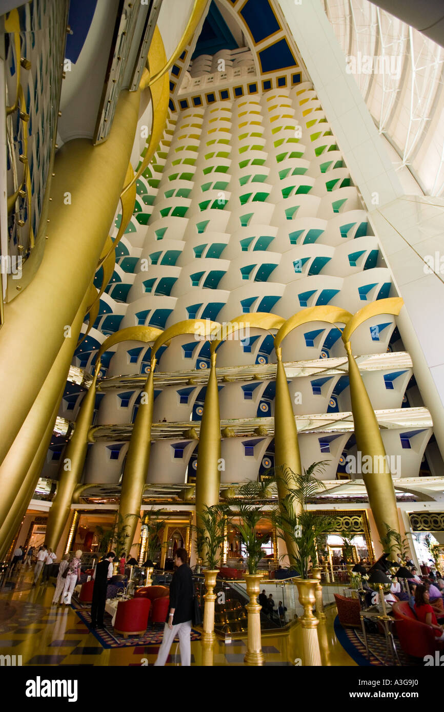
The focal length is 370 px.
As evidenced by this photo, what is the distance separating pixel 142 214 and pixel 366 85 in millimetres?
18572

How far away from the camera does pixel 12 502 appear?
3848mm

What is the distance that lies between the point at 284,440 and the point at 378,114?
26.2m

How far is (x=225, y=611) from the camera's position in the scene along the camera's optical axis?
6504 millimetres

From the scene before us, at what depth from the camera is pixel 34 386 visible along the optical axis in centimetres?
186

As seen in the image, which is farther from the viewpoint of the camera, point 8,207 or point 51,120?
point 51,120

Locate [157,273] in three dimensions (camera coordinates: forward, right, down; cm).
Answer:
(2122, -374, -481)

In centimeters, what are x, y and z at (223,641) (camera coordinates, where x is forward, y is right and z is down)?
(534, 3, 418)

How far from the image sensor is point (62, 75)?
2576 mm

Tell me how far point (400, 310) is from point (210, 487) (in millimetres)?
11420

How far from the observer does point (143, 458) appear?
14906 mm

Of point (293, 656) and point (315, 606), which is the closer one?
point (293, 656)

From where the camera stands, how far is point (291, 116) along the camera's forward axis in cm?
3005

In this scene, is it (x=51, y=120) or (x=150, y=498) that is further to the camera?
(x=150, y=498)

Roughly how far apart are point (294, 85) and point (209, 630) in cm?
4330

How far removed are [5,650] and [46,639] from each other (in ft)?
2.56

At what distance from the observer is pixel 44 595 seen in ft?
28.3

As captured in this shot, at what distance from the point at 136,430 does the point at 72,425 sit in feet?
13.6

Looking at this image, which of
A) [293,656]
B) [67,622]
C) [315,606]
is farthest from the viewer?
[315,606]

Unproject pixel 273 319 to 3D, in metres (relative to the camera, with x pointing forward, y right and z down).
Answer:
(17.48, 2.44, -1.75)

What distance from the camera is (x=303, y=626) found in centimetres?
384

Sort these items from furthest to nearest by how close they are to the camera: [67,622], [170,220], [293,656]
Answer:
1. [170,220]
2. [67,622]
3. [293,656]

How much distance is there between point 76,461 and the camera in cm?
1548
